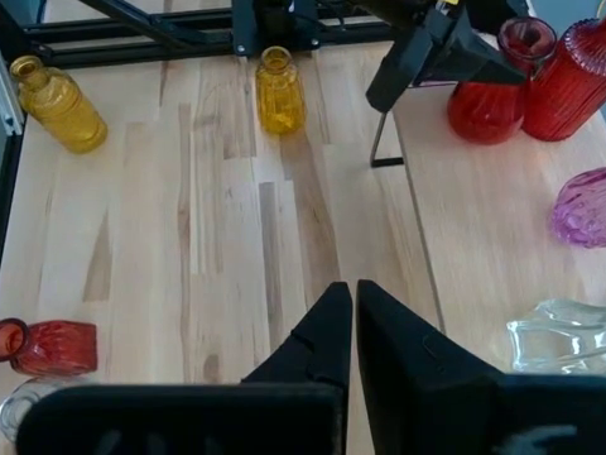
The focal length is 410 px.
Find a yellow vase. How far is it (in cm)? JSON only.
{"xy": [56, 103], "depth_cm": 46.6}
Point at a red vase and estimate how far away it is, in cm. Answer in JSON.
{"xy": [597, 58], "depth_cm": 29.9}
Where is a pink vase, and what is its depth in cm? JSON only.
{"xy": [605, 206], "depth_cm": 28.9}
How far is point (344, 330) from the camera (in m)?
0.07
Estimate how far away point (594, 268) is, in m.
0.33
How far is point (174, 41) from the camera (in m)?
0.57
